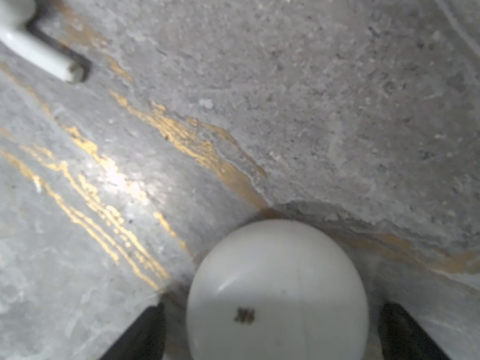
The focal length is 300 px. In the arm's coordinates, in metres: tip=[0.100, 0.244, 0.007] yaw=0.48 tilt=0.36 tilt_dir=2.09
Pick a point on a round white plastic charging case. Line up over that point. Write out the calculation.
Round white plastic charging case: pixel (277, 356)
Going straight down, the gripper lands at: (270, 323)
Offset right in the picture ≈ 0.003 m
Offset up in the picture ≈ 0.003 m
Picture right, in the arm's axes = (cos(yaw), sin(yaw)) = (cos(0.48), sin(0.48)) = (0.887, 0.462)
Picture up, in the arm's axes = (-sin(yaw), cos(yaw)) = (-0.462, 0.887)
Move = offset right · picture right + offset up · picture up = 0.003 · (0.887, 0.462) + 0.003 · (-0.462, 0.887) = (0.001, 0.004) m
New position = tip + move = (0.100, 0.244) + (0.001, 0.004) = (0.101, 0.248) m
Distance to move = √(0.001² + 0.004²) = 0.004 m
Lined up to begin with (within 0.02 m)? 0.004 < 0.02, so yes
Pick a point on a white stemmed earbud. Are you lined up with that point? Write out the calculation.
White stemmed earbud: pixel (14, 22)
Going straight down, the gripper lands at: (270, 323)
Offset right in the picture ≈ -0.067 m
Offset up in the picture ≈ 0.083 m
Picture right, in the arm's axes = (cos(yaw), sin(yaw)) = (cos(0.48), sin(0.48)) = (0.887, 0.462)
Picture up, in the arm's axes = (-sin(yaw), cos(yaw)) = (-0.462, 0.887)
Move = offset right · picture right + offset up · picture up = -0.067 · (0.887, 0.462) + 0.083 · (-0.462, 0.887) = (-0.098, 0.043) m
New position = tip + move = (0.100, 0.244) + (-0.098, 0.043) = (0.002, 0.287) m
Distance to move = √((-0.098)² + 0.043²) = 0.107 m
Lined up (within 0.02 m)? 0.107 ≥ 0.02, so no
